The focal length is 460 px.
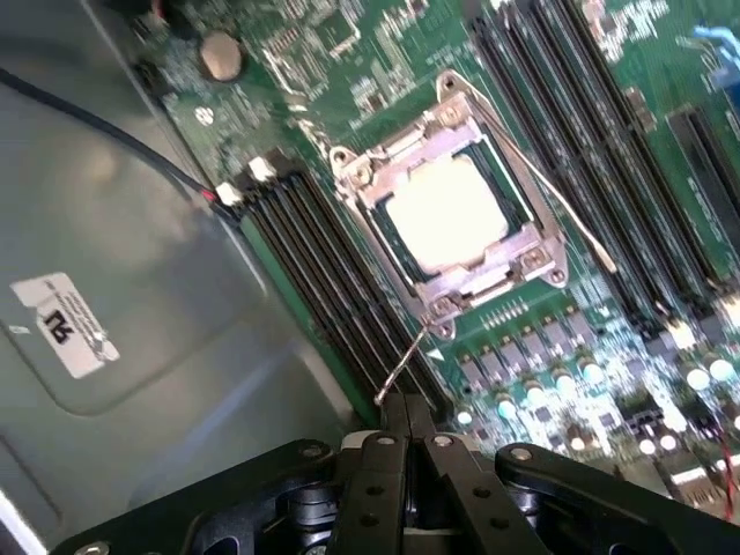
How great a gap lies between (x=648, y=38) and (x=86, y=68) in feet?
0.742

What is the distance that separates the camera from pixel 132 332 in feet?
0.482

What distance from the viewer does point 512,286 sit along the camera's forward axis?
20.2 cm

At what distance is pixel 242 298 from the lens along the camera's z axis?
20.9 centimetres

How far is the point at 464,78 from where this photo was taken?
18.9 cm

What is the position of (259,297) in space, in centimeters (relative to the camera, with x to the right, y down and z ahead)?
(-5.3, 0.7, 22.1)

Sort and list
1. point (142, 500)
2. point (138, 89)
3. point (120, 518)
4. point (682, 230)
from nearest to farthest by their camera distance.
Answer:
1. point (120, 518)
2. point (142, 500)
3. point (682, 230)
4. point (138, 89)

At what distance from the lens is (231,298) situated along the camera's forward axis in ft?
0.665

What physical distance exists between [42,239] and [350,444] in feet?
0.360

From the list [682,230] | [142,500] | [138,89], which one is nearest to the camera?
[142,500]

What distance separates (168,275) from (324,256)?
0.072m

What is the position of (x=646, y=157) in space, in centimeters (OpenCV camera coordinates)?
(11.0, -4.9, 17.8)

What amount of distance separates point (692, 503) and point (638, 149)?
0.502 ft

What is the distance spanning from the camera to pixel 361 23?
19.3 cm

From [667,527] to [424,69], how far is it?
0.583 ft

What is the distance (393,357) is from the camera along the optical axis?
226 mm

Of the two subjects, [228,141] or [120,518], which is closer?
[120,518]

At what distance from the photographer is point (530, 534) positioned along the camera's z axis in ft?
0.232

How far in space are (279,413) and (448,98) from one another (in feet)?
0.496

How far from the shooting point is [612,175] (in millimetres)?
181

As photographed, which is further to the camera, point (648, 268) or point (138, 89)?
point (138, 89)

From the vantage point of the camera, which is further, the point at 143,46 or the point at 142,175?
the point at 143,46

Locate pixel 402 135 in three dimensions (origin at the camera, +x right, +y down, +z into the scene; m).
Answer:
(0.015, -0.064, 0.196)
